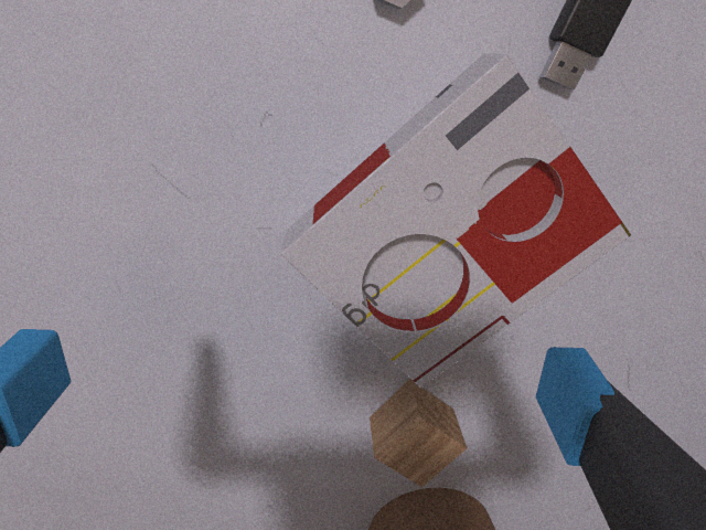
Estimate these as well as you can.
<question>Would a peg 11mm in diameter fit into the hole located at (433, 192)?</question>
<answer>no</answer>
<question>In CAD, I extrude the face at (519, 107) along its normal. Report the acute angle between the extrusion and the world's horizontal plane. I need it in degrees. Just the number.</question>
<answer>90</answer>
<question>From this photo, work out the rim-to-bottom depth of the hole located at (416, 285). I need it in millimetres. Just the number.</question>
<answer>10</answer>
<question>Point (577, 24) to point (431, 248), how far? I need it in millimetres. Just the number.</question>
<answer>86</answer>
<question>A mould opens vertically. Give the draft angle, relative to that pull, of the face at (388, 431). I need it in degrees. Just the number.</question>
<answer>0</answer>
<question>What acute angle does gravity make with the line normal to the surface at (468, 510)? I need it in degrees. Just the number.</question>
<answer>85</answer>
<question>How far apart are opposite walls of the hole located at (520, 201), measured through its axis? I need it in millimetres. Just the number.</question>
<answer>29</answer>
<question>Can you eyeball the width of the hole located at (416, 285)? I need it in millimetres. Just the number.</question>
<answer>39</answer>
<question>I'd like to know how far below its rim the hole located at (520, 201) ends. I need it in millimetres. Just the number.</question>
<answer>7</answer>
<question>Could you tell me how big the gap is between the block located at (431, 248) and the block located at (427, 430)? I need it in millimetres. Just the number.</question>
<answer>12</answer>
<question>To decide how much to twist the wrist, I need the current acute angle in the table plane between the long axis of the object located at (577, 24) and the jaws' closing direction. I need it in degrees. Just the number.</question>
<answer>71</answer>
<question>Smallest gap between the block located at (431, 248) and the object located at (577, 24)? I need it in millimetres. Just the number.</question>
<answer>10</answer>
